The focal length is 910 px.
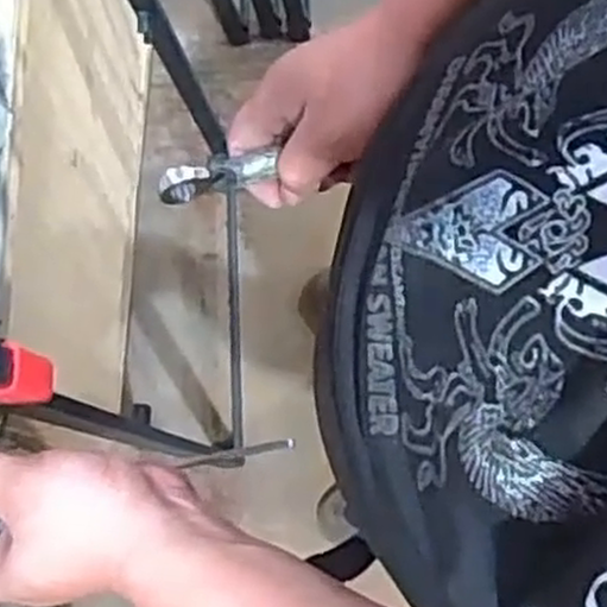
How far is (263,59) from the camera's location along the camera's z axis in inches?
60.86

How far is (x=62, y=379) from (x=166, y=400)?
0.322m

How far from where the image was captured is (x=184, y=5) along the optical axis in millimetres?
1587

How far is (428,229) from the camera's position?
0.314m

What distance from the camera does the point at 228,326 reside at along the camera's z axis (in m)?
1.405

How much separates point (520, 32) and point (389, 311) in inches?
4.30

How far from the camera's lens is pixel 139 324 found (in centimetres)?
140.5

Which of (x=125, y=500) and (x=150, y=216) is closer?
(x=125, y=500)

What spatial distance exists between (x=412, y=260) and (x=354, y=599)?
17.7cm

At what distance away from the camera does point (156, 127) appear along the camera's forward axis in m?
1.521

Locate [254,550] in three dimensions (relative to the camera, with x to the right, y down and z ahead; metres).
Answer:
(-0.022, 0.114, 0.432)

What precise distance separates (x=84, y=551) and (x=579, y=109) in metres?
0.303

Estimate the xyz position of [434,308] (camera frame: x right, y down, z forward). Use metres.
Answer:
(0.045, 0.001, 0.313)

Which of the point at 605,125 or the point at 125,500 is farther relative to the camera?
the point at 125,500

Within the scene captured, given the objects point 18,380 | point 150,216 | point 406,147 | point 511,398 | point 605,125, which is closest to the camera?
point 605,125

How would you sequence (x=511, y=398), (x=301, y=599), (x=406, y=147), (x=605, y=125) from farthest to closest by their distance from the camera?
(x=301, y=599), (x=406, y=147), (x=511, y=398), (x=605, y=125)

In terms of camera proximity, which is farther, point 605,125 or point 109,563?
point 109,563

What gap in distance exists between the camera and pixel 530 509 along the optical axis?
282mm

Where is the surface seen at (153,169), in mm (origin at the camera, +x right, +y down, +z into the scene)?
(-255, -230, 1541)

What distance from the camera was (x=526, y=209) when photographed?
0.927 ft

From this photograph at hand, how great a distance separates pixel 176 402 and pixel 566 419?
1175 millimetres

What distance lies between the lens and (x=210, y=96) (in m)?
1.528

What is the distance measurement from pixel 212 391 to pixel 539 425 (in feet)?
3.712
